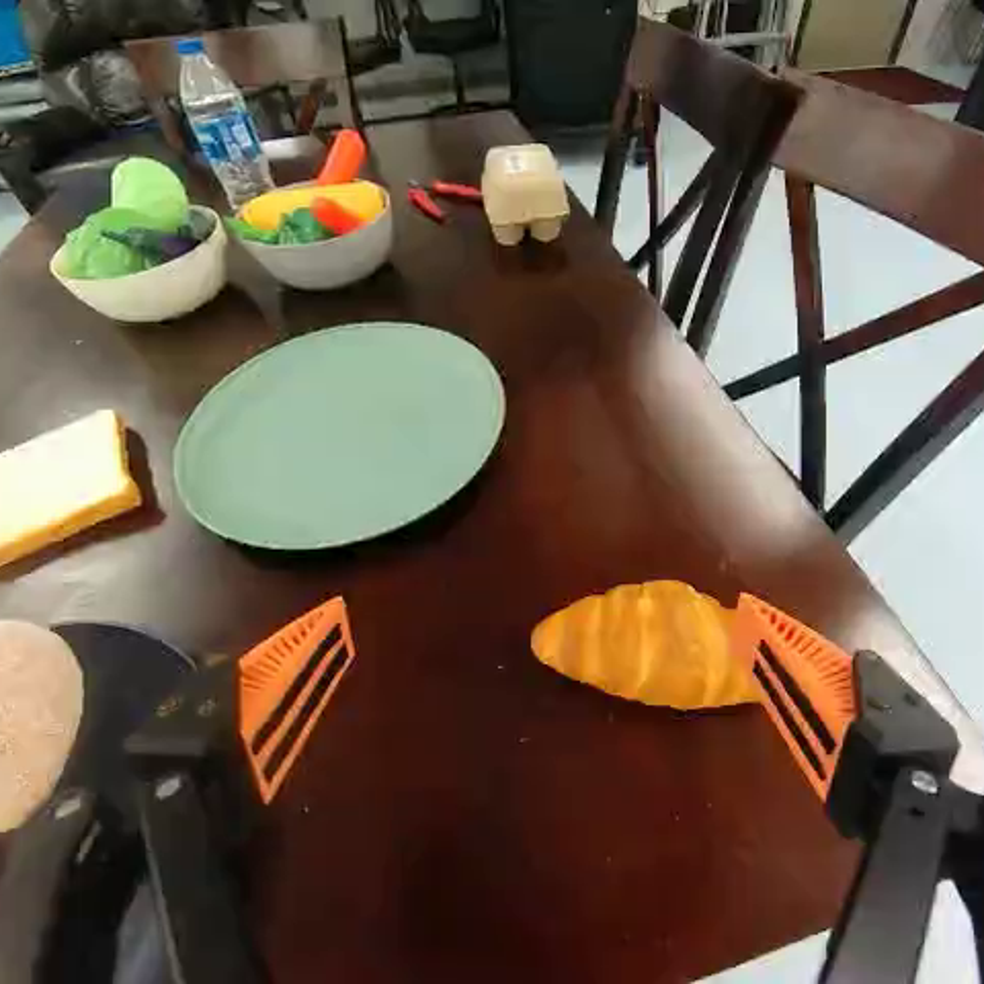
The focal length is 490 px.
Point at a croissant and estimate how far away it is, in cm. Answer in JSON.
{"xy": [648, 644], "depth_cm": 24.2}
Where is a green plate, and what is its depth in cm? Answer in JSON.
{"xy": [347, 429], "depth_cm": 39.1}
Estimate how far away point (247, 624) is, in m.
0.306
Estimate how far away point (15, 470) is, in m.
0.366
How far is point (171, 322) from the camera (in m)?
0.512
